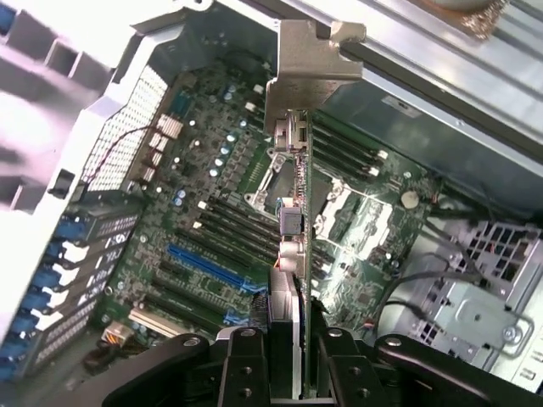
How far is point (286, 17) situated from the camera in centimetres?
21.0

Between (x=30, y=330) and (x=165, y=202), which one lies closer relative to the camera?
(x=30, y=330)

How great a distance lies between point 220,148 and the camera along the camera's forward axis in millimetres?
361

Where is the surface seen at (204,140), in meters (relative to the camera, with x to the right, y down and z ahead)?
(-0.072, -0.073, 0.361)

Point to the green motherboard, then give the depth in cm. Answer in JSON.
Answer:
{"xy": [203, 169], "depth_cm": 36.3}

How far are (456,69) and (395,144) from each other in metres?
0.129

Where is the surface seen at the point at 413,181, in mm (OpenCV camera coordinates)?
(158, -28, 369)

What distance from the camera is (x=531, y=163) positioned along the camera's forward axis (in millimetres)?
222

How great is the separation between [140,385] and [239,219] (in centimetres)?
28.7

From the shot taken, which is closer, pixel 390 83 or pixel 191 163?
pixel 390 83

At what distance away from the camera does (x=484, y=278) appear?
1.083 feet

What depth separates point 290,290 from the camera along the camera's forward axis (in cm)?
13.5

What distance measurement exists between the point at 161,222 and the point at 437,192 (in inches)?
12.10

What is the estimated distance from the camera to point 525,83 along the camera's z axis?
376mm

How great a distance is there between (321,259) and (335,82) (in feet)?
0.929

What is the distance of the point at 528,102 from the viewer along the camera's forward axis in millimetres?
376

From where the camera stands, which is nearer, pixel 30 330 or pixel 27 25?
pixel 30 330

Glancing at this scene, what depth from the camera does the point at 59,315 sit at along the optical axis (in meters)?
0.280
